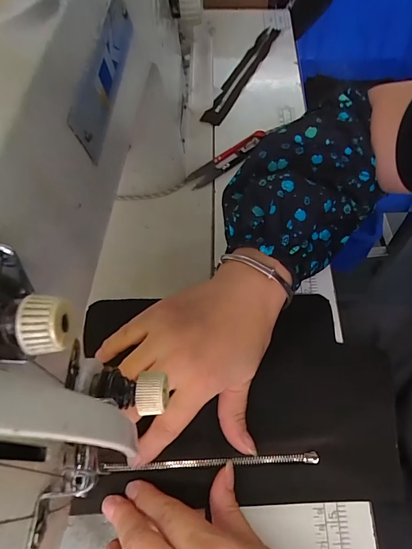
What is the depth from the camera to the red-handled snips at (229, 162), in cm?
40.2
